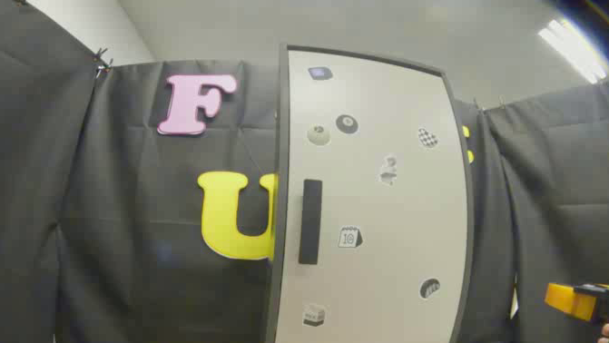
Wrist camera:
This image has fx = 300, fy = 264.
Prompt: How far away does the point at <198, 264> sit from the point where this was shot? Tell me briefly.
Response: Depth: 89.8 cm.

Prompt: What's the camera's distance to the point at <97, 276>? Tell me briefly.
Response: Depth: 78.4 cm.

Prompt: Does the camera see the point at <377, 150> from a shorter distance than the point at <311, 341>? Write 1 for yes and 0 for no.
Response: 0

Prompt: what's the real distance the point at <90, 314> to the point at <290, 338>
Tell me briefly.
Response: 84.9 cm

